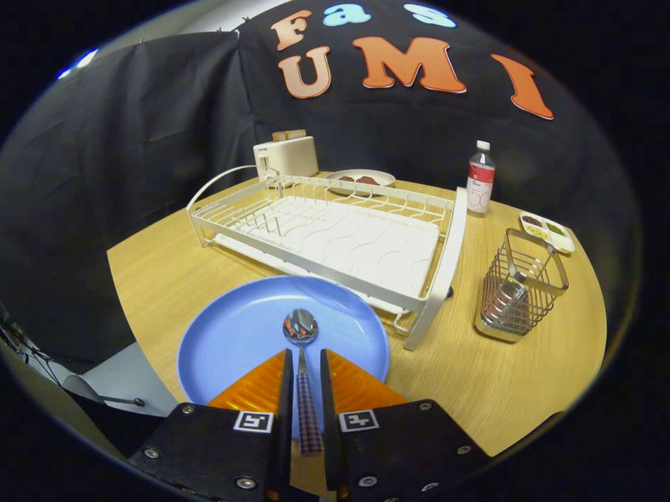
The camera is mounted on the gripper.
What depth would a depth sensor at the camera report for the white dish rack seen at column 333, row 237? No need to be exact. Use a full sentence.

In camera coordinates, the white dish rack seen at column 333, row 237 has a depth of 359 mm.

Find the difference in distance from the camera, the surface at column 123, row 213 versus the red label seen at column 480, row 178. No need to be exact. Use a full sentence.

Taking the red label seen at column 480, row 178 as the reference, the surface at column 123, row 213 is farther away by 229 mm.

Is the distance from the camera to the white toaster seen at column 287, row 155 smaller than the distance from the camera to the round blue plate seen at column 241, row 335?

No

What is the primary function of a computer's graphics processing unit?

Rendering images and graphics

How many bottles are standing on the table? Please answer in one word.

One

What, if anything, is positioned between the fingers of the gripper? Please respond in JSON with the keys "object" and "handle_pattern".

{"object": "spoon", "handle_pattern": "checked"}

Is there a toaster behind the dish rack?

Yes, there is a toaster behind the dish rack.

